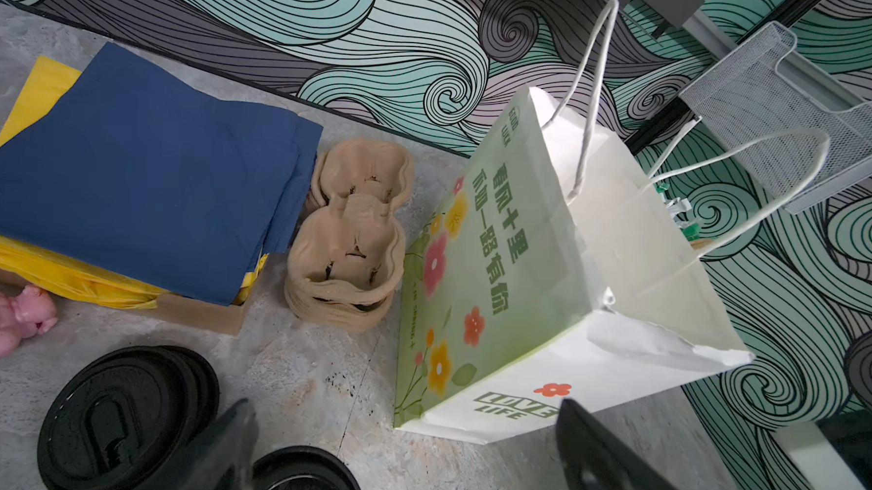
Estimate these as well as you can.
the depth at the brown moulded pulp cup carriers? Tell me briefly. I'd say 0.352 meters.
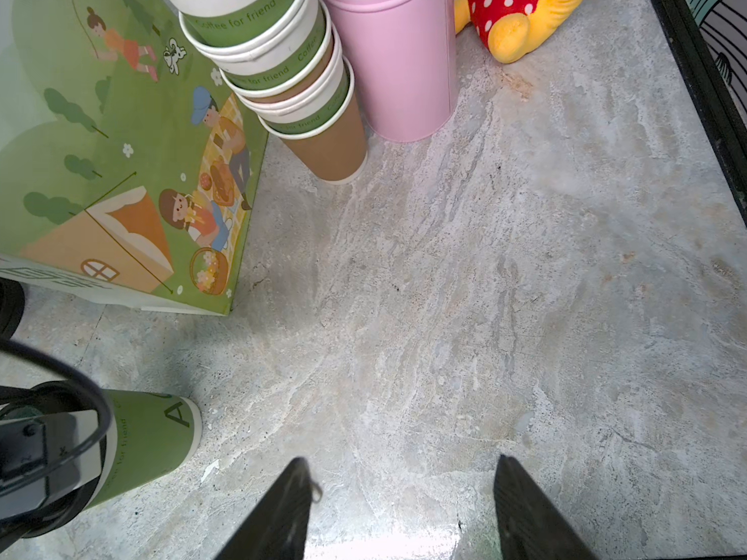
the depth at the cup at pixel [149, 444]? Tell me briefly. I'd say 0.257 meters.
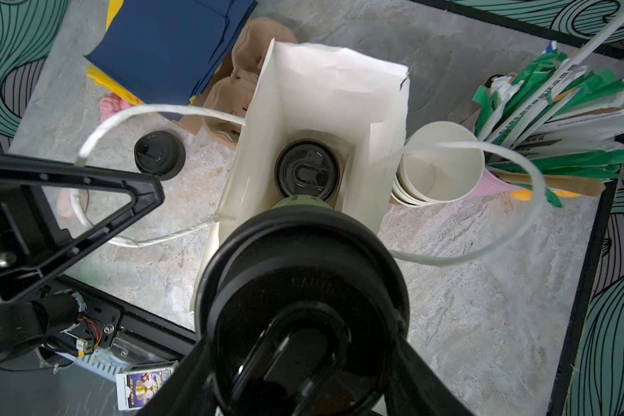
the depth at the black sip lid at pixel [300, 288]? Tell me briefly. I'd say 0.076 meters.
